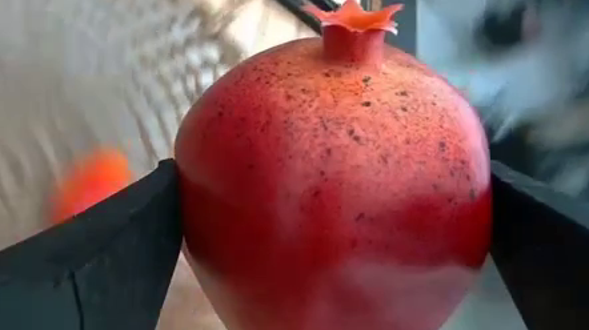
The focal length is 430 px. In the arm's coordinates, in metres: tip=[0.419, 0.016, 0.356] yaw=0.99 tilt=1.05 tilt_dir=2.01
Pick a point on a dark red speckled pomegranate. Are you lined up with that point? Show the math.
Dark red speckled pomegranate: at (333, 193)
Spot straight below the gripper: (338, 176)
Gap right in the picture ≈ -0.022 m
Gap up in the picture ≈ -0.012 m
Picture right, in the arm's axes = (cos(yaw), sin(yaw)) = (cos(0.99), sin(0.99)) = (0.549, 0.836)
Picture up, in the arm's axes = (-sin(yaw), cos(yaw)) = (-0.836, 0.549)
Move = gap right × picture right + gap up × picture up = -0.022 × (0.549, 0.836) + (-0.012) × (-0.836, 0.549) = (-0.002, -0.025) m
New position = tip + move = (0.419, 0.016) + (-0.002, -0.025) = (0.417, -0.009) m
Length of the move = √((-0.002)² + (-0.025)²) = 0.025 m
Lined up (within 0.02 m)? 0.025 ≥ 0.02, so no
